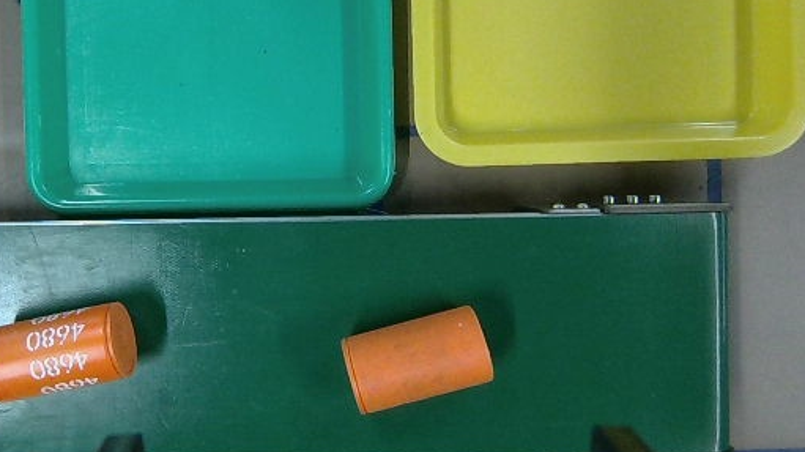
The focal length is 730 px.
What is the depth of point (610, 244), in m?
0.450
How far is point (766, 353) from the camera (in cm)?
51.6
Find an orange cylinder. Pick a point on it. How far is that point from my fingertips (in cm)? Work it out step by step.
Where the fingertips would meet: at (362, 446), depth ≈ 16.0 cm
Orange cylinder: at (437, 355), depth ≈ 43.1 cm
Ahead = object depth − fingertip depth = 43.1 − 16.0 = 27.1 cm
Right of the fingertips ≈ 6.4 cm
Down from the fingertips ≈ 4.4 cm
Distance = √(ahead² + right² + down²) = √(27.1² + 6.4² + 4.4²) = 28.2 cm
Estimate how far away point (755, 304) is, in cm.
51.5
